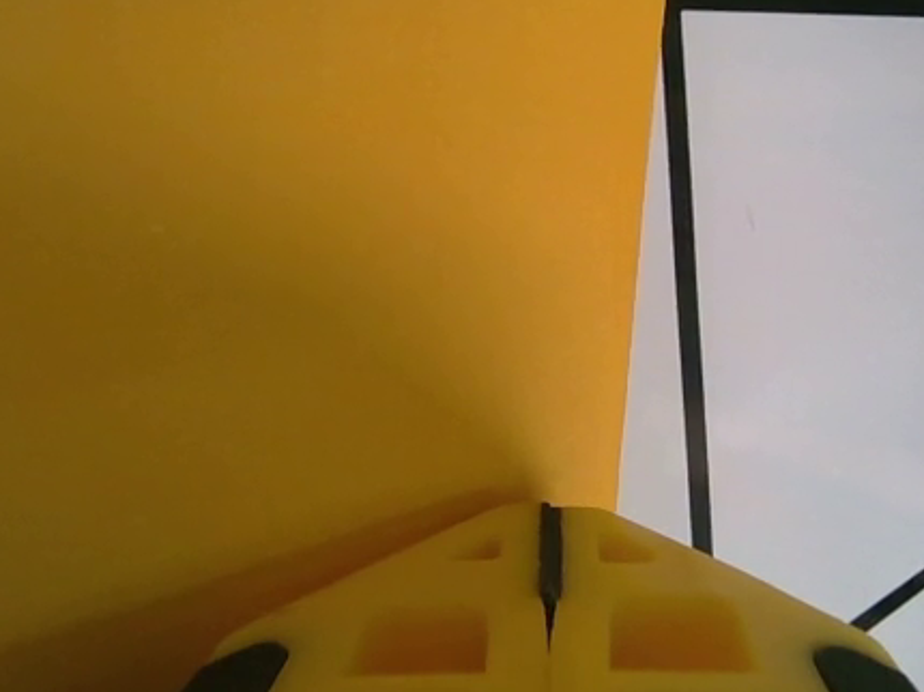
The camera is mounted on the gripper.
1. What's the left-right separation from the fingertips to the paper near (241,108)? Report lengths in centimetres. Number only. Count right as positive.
-2.6
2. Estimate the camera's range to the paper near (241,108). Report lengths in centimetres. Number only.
7.1
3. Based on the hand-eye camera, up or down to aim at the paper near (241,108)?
up
